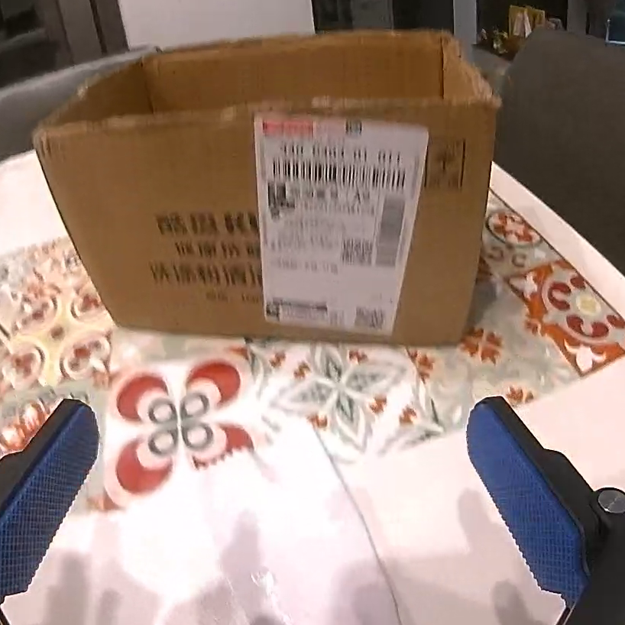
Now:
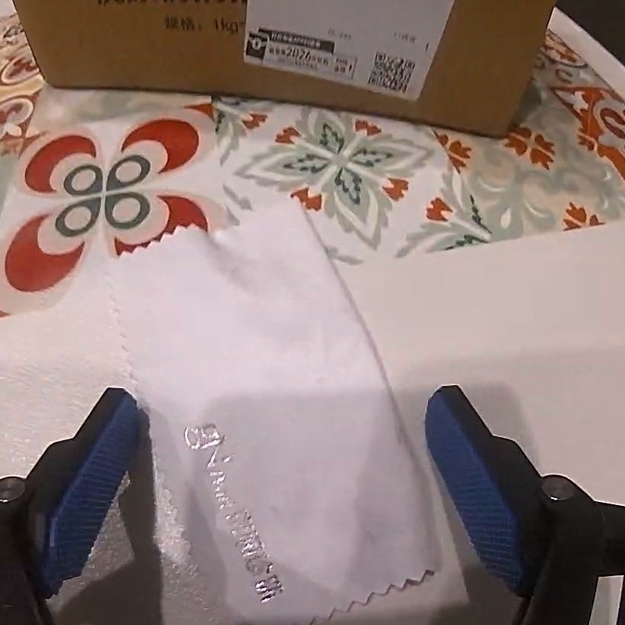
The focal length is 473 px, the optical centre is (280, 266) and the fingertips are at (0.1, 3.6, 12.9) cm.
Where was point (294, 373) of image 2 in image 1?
[315, 542]
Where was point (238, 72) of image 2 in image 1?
[261, 325]
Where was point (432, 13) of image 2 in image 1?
[390, 280]
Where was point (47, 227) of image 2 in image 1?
[143, 448]
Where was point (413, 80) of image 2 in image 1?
[386, 322]
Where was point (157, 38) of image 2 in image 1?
[201, 305]
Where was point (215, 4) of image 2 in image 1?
[240, 285]
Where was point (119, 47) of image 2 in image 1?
[173, 309]
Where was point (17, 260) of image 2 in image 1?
[125, 472]
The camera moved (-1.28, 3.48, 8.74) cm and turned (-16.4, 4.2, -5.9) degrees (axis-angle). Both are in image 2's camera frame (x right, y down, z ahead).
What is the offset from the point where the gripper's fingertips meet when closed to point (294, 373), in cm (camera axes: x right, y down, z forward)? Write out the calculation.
Match in image 1: (315, 542)
Lens distortion: large, but it mostly cancels out here
Corrected for the turn = (315, 542) rotated by (16.4, -4.2, 5.9) degrees = (259, 383)
Shift in x = 259 − 294 = -35 px
Pixels from centre = 259 − 280 = -21 px
Depth = (focal length × move right − pixels from centre × move ahead) ÷ shift = (473 × (-1.28) − (-21) × 8.74) ÷ (-35) = (-605.44 − (-183.54)) ÷ (-35) = -421.9 ÷ (-35) = 12.1 cm
Right of the camera = (x − centre x) × depth ÷ focal length = (294 − 280) × 12.1 ÷ 473 = 0.4 cm
Down from the camera = (y − centre y) × depth ÷ focal length = (373 − 266) × 12.1 ÷ 473 = 2.7 cm
From the fingertips = (right, down, depth) − fingertips = (0.4, 2.7, 12.1) − (0.1, 3.6, 12.9) = (0.3, -0.9, -0.8) cm
Would closing now pinch that exact spot? maybe
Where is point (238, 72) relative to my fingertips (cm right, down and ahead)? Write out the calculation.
Match in image 1: (261, 325)
Lens distortion: too large to triangulate
Depth ≈ 18.7 cm
Right of the camera ≈ -1.8 cm
Down from the camera ≈ -8.2 cm
From the fingertips = (right, down, depth) − fingertips = (-1.8, -8.2, 18.7) − (0.1, 3.6, 12.9) = (-1.9, -11.8, 5.8) cm
Would closing now pinch that exact spot? no
